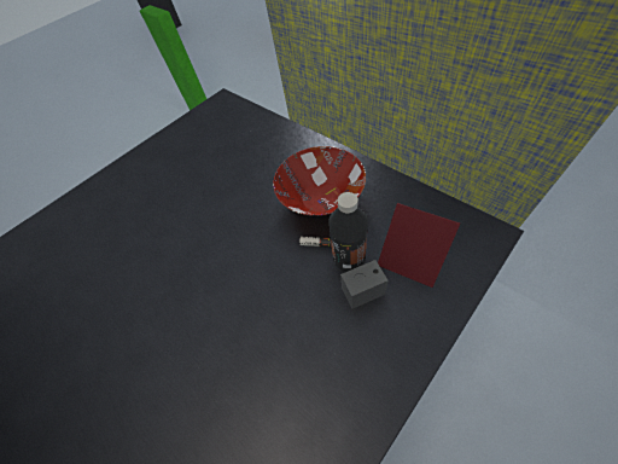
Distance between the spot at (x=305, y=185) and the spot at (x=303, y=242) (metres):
0.160 m
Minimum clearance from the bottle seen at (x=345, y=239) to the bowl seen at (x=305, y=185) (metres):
0.037 m
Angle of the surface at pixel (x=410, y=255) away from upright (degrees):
35 degrees
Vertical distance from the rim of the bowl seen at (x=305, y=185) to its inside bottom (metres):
0.061 m
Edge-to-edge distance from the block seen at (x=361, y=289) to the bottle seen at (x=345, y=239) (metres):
0.022 m
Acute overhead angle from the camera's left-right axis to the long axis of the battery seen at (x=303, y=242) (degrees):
8 degrees
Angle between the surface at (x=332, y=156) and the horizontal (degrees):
52 degrees
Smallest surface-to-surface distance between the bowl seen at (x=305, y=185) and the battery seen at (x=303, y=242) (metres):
0.044 m
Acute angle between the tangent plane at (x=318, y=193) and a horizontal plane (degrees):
0 degrees
